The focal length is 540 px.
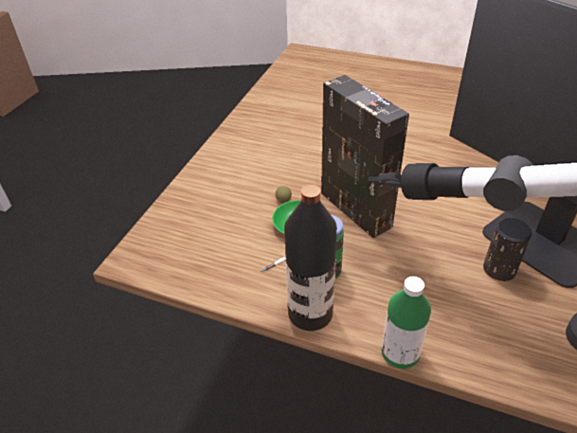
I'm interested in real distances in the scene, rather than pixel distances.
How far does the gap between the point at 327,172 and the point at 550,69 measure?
1.635 feet

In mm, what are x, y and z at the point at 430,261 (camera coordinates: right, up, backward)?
(301, -96, -1137)

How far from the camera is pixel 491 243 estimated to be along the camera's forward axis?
1.07m

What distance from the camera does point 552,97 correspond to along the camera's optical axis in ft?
3.27

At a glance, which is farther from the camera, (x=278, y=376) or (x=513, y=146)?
(x=278, y=376)

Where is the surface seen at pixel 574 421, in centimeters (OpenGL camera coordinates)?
(46.5, -33.3, -87.6)

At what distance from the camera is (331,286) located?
95.7 cm

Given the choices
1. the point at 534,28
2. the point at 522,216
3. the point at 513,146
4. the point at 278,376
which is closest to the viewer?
the point at 534,28

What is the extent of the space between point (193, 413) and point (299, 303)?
41.66 inches

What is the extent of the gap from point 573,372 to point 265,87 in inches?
45.95

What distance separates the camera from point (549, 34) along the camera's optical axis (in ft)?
3.11

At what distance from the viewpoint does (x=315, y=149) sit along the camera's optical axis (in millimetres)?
1446

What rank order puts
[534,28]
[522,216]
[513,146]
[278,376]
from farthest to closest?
1. [278,376]
2. [522,216]
3. [513,146]
4. [534,28]

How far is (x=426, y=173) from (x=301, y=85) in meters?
0.85

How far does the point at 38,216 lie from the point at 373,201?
2016 mm

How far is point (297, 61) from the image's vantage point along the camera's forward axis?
182.3cm

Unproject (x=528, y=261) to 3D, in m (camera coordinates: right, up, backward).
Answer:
(0.499, -0.095, -1.118)

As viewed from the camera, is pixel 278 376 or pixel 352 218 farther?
pixel 278 376

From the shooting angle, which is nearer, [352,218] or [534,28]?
[534,28]

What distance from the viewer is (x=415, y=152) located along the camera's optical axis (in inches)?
56.07

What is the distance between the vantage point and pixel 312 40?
6.199ft

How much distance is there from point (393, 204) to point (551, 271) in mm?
345

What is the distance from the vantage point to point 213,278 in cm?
112.0
